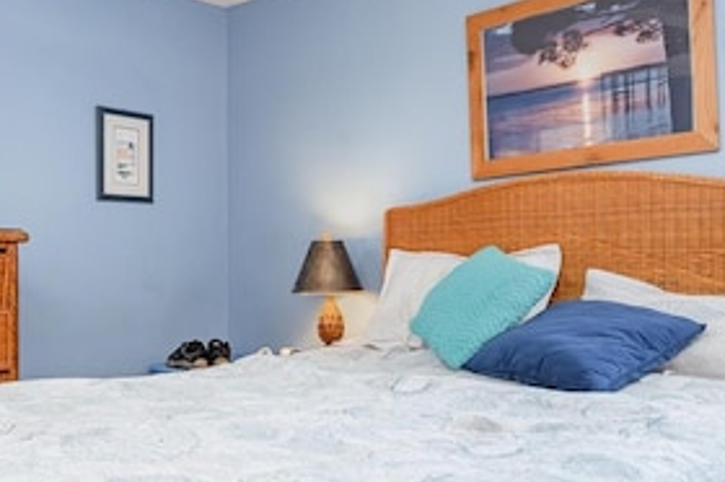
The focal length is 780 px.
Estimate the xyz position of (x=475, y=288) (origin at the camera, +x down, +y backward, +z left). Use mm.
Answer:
(155, -2526, -371)

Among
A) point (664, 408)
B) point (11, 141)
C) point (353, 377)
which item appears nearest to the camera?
point (664, 408)

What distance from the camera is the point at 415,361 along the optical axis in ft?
8.52

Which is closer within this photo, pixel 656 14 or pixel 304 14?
pixel 656 14

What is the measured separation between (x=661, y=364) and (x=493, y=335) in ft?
1.62

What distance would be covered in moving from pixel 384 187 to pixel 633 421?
212cm

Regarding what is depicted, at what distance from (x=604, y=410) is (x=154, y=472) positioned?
0.98 meters

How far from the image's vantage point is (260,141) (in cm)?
413

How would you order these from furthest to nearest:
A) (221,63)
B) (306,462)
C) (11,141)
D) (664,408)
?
(221,63), (11,141), (664,408), (306,462)

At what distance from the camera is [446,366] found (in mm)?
2437

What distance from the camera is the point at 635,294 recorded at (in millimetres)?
2501

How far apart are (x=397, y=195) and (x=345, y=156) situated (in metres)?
0.37

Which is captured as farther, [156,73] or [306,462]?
[156,73]

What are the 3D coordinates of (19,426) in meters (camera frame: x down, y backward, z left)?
(0.37, -1.59, 0.68)

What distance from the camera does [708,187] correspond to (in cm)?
250

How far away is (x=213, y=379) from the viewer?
2.27m

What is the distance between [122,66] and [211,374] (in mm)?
2032

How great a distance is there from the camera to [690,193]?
2540 millimetres

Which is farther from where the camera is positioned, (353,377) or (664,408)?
(353,377)

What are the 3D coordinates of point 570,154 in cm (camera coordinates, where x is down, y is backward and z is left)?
(-33, -291, -79)

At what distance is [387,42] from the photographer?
355 centimetres

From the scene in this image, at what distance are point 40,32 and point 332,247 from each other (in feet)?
5.30

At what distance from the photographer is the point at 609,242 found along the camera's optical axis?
271 centimetres
